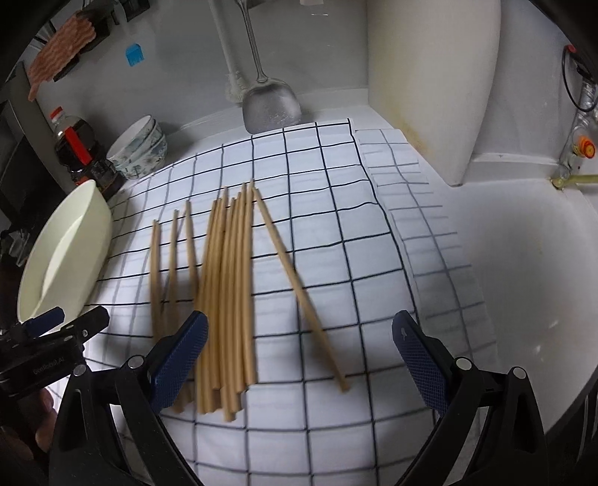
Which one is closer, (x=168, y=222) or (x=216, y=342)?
(x=216, y=342)

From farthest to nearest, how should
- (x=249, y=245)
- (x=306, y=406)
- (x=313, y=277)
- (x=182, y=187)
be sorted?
(x=182, y=187), (x=249, y=245), (x=313, y=277), (x=306, y=406)

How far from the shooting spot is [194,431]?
0.439 feet

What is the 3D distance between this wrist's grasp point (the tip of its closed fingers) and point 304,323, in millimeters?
52

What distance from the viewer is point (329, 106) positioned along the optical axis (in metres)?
0.386

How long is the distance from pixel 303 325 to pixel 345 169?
0.634 ft

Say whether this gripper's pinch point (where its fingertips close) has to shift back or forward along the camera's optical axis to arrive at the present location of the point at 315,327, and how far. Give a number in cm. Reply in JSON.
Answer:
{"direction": "forward", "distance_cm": 4.4}

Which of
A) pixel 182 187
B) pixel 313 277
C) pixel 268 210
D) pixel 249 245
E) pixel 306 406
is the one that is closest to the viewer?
pixel 306 406

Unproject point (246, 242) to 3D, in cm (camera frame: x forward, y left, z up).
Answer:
(22.6, 5.4, 1.2)

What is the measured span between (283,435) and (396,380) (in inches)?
3.62

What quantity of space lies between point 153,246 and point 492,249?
39.5 centimetres

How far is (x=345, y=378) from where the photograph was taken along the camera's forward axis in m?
0.148

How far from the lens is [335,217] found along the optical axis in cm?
22.7

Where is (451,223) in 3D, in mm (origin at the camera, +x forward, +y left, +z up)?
(207, -161, 34)

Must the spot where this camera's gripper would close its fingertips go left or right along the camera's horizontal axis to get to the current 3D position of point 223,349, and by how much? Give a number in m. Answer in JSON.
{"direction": "left", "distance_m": 0.064}

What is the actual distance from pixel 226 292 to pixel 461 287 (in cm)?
21.4

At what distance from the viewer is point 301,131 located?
29.2cm

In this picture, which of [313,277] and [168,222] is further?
[168,222]

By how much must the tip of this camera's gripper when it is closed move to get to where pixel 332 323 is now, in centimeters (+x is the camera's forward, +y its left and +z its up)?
(4.5, -2.4, -1.7)

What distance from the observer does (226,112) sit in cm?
37.1

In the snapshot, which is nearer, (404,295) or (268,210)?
(404,295)

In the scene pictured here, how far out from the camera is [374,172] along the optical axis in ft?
0.858

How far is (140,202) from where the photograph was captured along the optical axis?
30.5 cm

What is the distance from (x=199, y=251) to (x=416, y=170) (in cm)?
28.2

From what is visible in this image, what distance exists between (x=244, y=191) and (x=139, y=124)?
1.000 feet

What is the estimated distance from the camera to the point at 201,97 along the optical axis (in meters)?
0.335

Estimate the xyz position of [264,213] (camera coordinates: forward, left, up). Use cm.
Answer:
(24.3, 3.9, 4.4)
